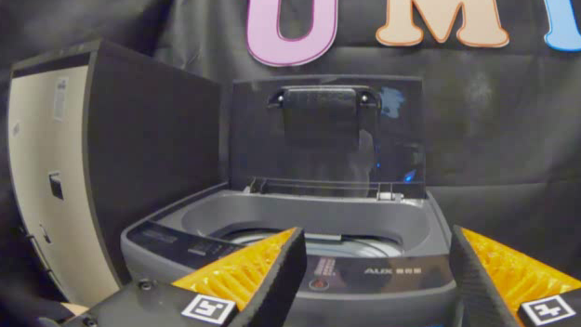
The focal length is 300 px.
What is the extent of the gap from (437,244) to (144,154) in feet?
1.27

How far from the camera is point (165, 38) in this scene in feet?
2.66

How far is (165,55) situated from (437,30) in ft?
2.49

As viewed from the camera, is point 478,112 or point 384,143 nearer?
point 384,143

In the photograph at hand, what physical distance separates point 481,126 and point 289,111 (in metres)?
0.42

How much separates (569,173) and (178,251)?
31.64 inches

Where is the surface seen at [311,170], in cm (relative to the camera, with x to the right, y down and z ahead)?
(3.6, 1.4, 53.2)

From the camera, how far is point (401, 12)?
0.57 metres

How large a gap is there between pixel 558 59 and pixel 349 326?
0.77m

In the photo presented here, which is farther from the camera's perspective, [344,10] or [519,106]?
[344,10]

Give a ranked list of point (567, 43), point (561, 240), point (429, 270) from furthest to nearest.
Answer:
point (561, 240) > point (567, 43) > point (429, 270)

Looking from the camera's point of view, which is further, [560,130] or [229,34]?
[229,34]

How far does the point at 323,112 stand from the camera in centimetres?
49.7

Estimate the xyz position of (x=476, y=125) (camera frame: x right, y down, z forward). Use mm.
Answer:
(403, -86, 572)

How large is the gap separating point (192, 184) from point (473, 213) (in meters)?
0.59

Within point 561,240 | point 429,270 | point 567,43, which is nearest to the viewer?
point 429,270

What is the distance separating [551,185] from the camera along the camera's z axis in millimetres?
527

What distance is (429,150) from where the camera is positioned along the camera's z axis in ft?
2.02

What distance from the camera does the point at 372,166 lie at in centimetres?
49.3

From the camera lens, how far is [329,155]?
0.52m

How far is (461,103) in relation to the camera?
575 millimetres

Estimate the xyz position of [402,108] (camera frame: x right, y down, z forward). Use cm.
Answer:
(18.1, -10.2, 46.2)

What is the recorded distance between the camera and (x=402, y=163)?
1.556 ft
